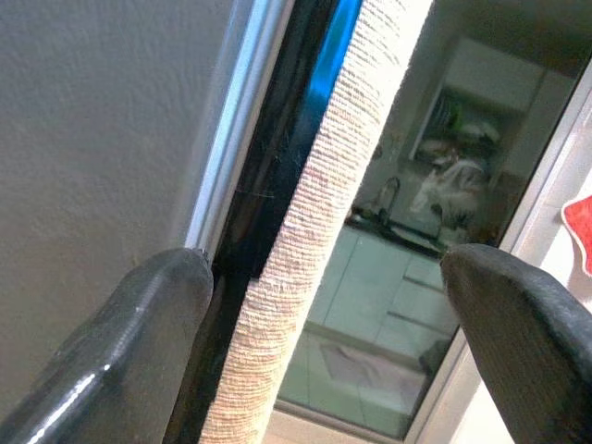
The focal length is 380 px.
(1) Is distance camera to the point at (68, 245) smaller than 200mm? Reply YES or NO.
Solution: YES
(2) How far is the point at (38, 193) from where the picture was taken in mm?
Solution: 110
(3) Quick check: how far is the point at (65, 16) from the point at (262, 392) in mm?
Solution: 123
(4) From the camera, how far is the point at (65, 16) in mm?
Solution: 101
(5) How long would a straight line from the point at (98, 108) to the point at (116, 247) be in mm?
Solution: 40
